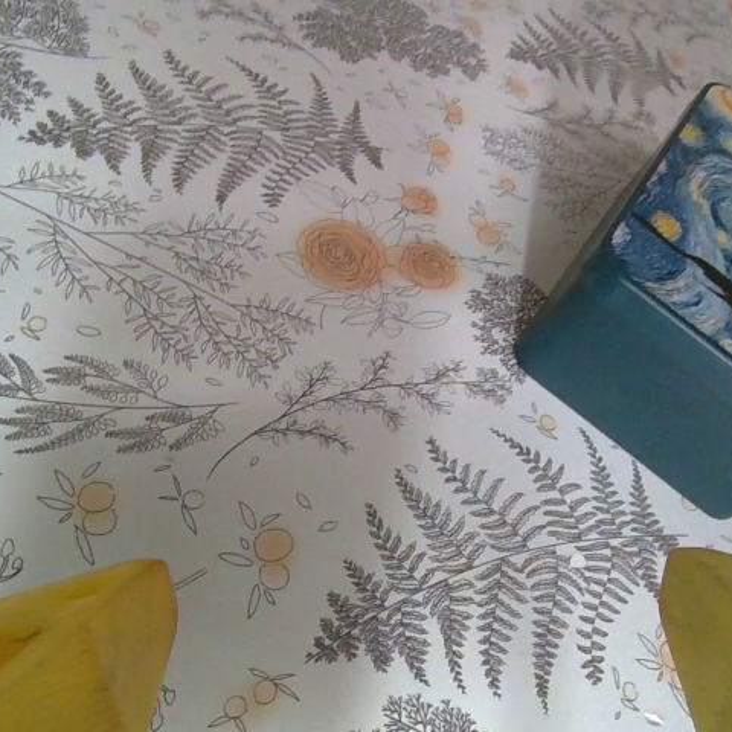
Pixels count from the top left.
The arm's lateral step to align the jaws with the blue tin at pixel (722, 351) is 10.5 cm right.
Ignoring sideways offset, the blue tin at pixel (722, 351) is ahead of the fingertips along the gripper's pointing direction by 11.4 cm.
